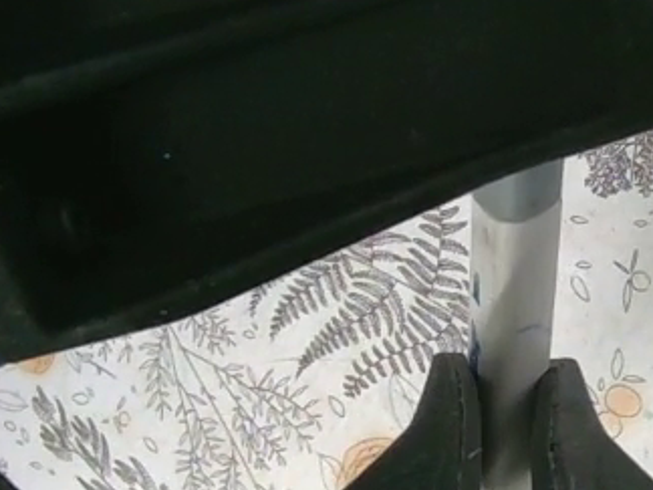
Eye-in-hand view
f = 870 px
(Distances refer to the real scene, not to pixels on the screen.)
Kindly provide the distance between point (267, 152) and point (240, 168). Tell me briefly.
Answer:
3 mm
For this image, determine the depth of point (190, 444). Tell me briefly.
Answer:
Close to 371 mm.
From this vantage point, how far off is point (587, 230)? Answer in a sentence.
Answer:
I'd estimate 287 mm.
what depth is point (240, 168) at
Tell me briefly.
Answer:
Approximately 95 mm.
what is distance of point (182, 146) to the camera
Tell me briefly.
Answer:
93 mm or so.
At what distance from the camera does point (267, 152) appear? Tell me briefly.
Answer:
Close to 94 mm.
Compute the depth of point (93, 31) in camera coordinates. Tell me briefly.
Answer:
86 mm, roughly.
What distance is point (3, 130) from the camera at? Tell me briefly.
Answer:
Maybe 83 mm.
